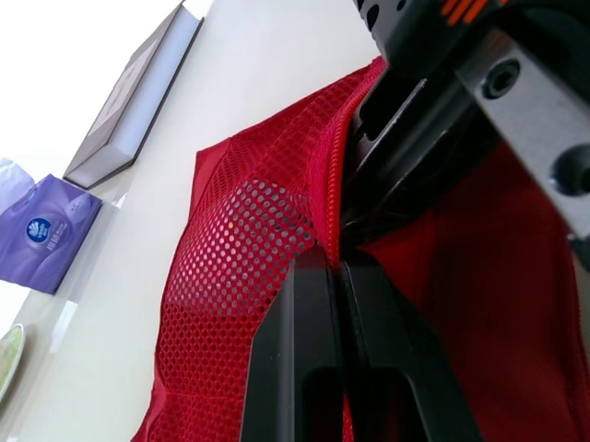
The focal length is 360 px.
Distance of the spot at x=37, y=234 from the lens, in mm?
Approximately 374mm
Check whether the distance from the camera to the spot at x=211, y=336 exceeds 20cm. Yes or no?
No
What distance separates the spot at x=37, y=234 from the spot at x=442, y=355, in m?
Approximately 0.433m
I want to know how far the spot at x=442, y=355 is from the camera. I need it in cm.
Approximately 6.0cm
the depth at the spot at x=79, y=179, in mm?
Approximately 481mm
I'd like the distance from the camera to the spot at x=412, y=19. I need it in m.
Approximately 0.065m
